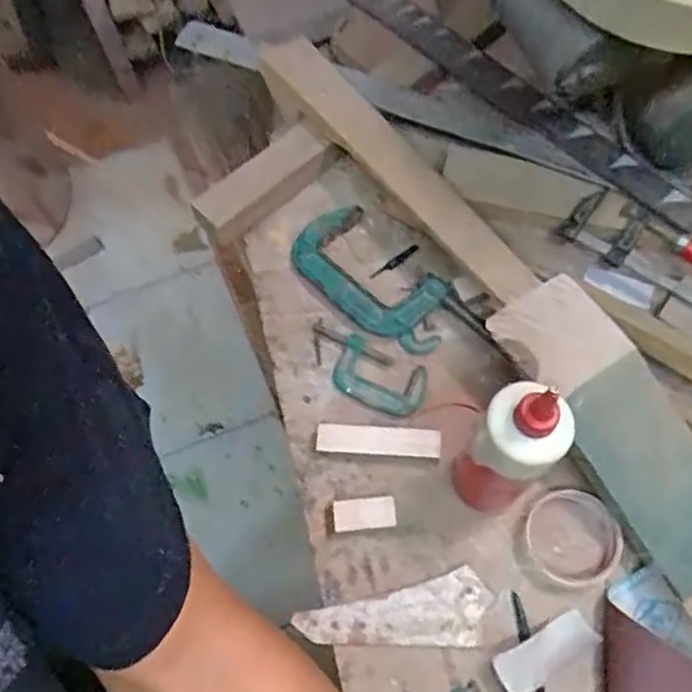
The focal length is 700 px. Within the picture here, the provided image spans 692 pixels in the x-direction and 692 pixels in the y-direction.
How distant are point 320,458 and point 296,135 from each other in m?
0.372

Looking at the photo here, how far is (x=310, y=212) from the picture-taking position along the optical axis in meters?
0.798

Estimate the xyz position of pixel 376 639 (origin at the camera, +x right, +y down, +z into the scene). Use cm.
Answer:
(2.7, 26.1, 61.6)

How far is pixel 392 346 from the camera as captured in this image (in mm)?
731

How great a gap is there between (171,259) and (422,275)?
94.0 centimetres

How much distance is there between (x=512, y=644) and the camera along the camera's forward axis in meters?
0.604

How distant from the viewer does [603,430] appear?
0.637 metres

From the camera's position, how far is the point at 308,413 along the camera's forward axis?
27.55 inches

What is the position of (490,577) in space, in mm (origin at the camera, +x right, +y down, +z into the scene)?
(134, 214, 638)

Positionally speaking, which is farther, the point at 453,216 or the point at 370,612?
the point at 453,216

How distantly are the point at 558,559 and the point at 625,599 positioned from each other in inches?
2.59

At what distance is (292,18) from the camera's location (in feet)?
4.694

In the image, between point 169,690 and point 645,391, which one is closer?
point 169,690

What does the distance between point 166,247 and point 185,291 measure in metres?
0.111

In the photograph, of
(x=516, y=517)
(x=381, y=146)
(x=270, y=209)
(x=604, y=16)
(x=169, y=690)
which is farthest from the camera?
(x=270, y=209)

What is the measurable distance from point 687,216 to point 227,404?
100.2 centimetres

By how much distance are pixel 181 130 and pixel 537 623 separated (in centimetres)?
137.2

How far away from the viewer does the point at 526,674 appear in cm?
58.9

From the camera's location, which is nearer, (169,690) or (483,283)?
(169,690)

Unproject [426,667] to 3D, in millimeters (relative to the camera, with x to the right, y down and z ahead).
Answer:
(70, 282, 603)

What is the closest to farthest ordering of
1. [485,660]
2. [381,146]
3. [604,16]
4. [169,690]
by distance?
[169,690], [604,16], [485,660], [381,146]

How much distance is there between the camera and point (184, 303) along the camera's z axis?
61.27 inches

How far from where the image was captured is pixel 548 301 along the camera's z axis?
0.677 meters
